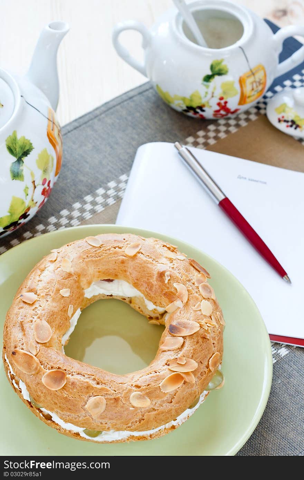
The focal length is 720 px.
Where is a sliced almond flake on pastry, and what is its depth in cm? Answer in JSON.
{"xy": [183, 328], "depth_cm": 41.6}
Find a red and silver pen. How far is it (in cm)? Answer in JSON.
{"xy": [230, 209], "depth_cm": 50.6}
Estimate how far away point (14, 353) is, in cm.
40.3
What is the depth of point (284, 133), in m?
0.57
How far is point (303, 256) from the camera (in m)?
0.50
